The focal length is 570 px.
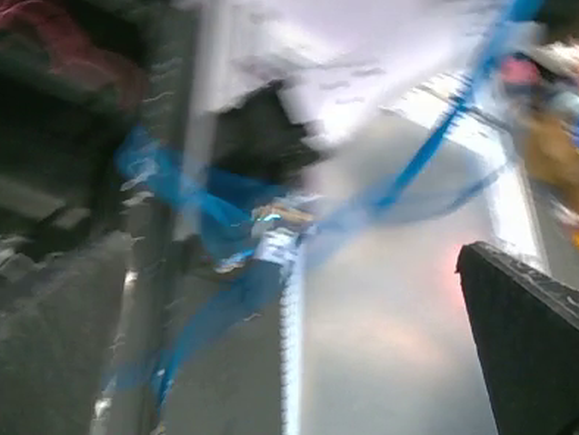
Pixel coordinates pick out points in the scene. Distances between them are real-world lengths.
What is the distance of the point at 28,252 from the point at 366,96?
29.8 cm

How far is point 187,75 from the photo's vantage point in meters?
0.667

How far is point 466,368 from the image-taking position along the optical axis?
693mm

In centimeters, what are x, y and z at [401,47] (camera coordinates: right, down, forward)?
(9.2, -13.9, 46.0)

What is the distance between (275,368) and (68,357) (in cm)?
44.0

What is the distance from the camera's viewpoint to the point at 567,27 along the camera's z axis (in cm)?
43.5

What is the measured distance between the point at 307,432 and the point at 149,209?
25.3cm

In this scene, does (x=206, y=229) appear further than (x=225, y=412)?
Yes

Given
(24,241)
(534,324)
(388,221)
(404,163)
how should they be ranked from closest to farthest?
(534,324) → (24,241) → (388,221) → (404,163)

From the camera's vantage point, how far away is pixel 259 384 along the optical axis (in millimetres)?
522

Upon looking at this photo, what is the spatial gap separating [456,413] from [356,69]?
407mm

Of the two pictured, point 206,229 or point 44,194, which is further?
point 206,229

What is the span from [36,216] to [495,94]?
3.046 ft

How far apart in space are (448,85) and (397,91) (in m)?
0.556

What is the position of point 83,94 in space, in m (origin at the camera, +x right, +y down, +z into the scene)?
(-0.168, -0.100, 0.462)

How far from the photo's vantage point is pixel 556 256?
2.620 meters

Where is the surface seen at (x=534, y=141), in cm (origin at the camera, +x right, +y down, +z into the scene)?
(126.5, -39.1, 290.2)

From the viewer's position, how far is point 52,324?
4.08 inches

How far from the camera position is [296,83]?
489 millimetres

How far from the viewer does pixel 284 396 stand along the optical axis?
0.531 metres

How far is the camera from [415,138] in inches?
33.80

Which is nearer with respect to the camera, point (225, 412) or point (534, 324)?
point (534, 324)

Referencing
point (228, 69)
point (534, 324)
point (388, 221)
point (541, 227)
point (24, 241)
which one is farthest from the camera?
point (541, 227)
